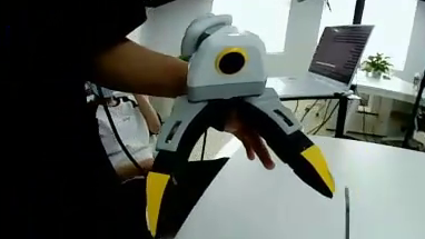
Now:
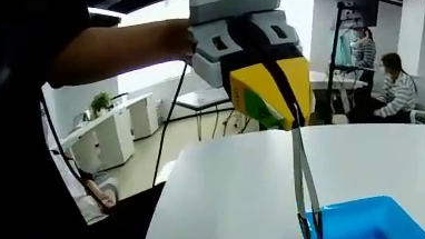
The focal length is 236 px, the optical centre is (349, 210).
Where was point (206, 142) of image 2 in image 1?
hidden
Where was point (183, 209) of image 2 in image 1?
[228, 204]
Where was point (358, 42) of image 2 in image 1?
out of view
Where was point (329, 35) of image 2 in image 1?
out of view
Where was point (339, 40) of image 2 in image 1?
out of view
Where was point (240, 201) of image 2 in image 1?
[286, 215]
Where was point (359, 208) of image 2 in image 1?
out of view
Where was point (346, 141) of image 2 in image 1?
[415, 173]
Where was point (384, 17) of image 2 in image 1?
out of view
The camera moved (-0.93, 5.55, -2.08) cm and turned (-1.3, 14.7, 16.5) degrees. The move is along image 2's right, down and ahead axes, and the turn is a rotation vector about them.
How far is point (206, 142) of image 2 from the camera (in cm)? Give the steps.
Match in image 1: hidden, so can't triangulate
Depth: about 55.6 cm
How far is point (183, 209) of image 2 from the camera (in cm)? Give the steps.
Match in image 1: (228, 204)
Lens distortion: too large to triangulate
Depth: about 32.0 cm
